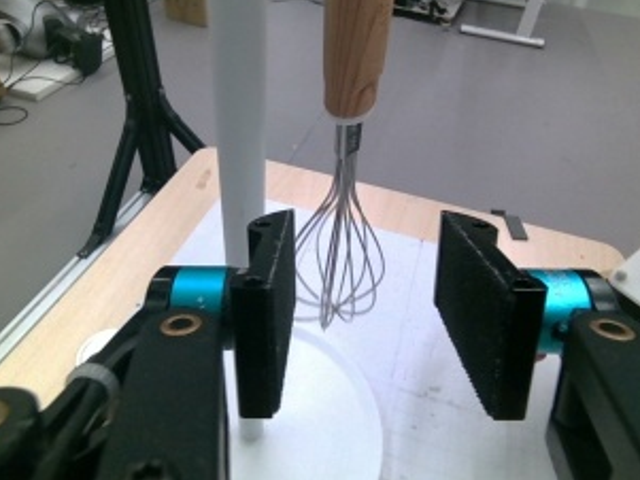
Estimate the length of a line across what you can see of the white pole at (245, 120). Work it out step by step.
Real span ≈ 1.8 cm
Endpoints: (215, 120), (264, 120)
Apparent span = 264 − 215 = 49 px
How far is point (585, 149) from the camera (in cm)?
194.5
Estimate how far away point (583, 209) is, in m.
1.644
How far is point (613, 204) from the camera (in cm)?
168.0
